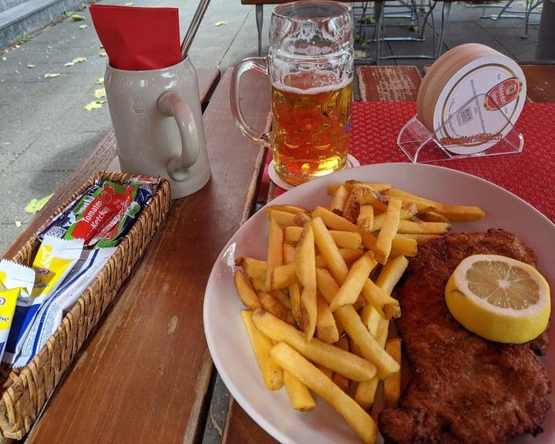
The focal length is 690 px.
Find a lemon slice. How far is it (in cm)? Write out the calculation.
Position in the image: (499, 298)
Edge pixels: (449, 279), (548, 317)
Span in pixels = sqrt((548 - 449)^2 + (317 - 279)^2) = 106 px
True span: about 7.7 cm
Depth = focal length * true span / span in pixels = 690 * 7.7 / 106 = 50.1 cm
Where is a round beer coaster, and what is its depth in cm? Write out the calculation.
Position in the image: (288, 186)
Edge pixels: (270, 179), (359, 162)
Span in pixels = sqrt((359 - 270)^2 + (179 - 162)^2) = 91 px
True span: about 9.4 cm
Depth = focal length * true span / span in pixels = 690 * 9.4 / 91 = 71.3 cm
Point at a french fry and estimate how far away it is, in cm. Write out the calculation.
Position in the image: (314, 347)
Edge pixels: (252, 316), (372, 376)
Span in pixels = sqrt((372 - 252)^2 + (376 - 316)^2) = 134 px
True span: about 9.7 cm
Depth = focal length * true span / span in pixels = 690 * 9.7 / 134 = 49.9 cm
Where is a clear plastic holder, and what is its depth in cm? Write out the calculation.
Position in the image: (442, 143)
Edge pixels: (397, 143), (516, 129)
Span in pixels = sqrt((516 - 397)^2 + (143 - 129)^2) = 120 px
True span: about 12.9 cm
Depth = focal length * true span / span in pixels = 690 * 12.9 / 120 = 74.2 cm
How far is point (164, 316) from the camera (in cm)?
56.3
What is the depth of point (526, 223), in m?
0.599
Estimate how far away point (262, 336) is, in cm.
51.9
